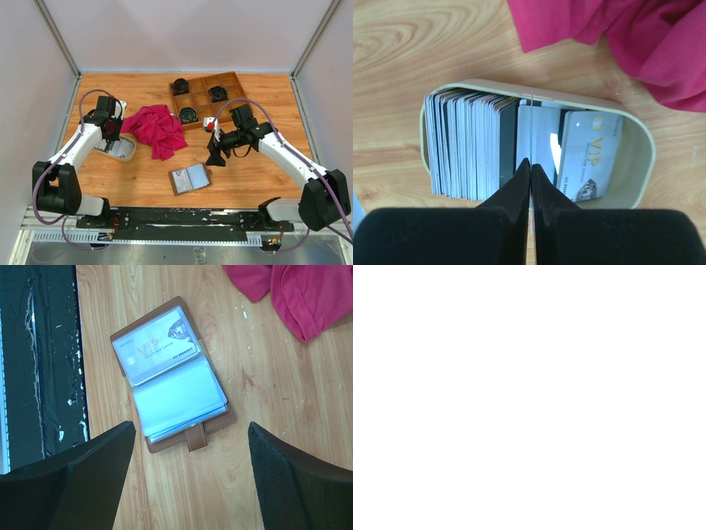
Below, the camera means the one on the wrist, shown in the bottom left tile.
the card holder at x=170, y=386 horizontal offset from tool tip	left by 2.5 cm
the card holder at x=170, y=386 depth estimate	26.9 cm
